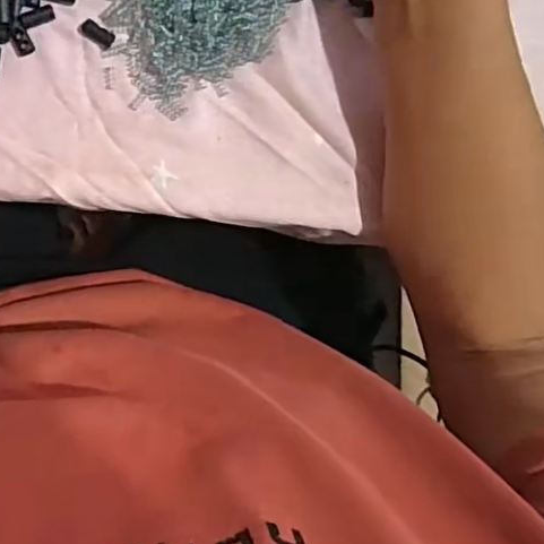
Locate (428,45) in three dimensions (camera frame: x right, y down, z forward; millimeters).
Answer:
(75, -111, 317)

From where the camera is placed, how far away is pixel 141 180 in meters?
0.361

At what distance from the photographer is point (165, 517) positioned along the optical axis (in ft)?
0.818

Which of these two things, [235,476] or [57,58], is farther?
[57,58]

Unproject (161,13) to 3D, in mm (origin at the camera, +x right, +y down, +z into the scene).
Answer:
(-61, -143, 340)

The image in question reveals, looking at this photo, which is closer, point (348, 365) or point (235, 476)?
point (235, 476)

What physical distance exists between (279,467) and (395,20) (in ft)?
0.712

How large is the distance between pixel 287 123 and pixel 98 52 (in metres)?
0.115

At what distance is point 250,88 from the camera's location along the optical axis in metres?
0.362

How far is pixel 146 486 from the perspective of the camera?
0.261 m

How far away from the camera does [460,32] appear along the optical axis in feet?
1.022

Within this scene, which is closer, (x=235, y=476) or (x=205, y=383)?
(x=235, y=476)

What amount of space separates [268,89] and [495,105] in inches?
4.68

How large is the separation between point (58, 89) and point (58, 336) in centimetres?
13.8

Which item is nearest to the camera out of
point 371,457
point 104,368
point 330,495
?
point 330,495

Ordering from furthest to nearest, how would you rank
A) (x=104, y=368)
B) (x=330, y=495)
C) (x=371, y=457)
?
(x=104, y=368)
(x=371, y=457)
(x=330, y=495)

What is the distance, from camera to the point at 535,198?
33.2 cm

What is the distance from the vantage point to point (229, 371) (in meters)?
0.328

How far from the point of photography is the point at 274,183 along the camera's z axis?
0.373m

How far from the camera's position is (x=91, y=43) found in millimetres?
345

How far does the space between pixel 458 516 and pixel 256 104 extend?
221 millimetres

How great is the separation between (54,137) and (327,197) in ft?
0.520

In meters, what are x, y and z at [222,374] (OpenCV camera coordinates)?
(-0.026, 0.048, 0.326)
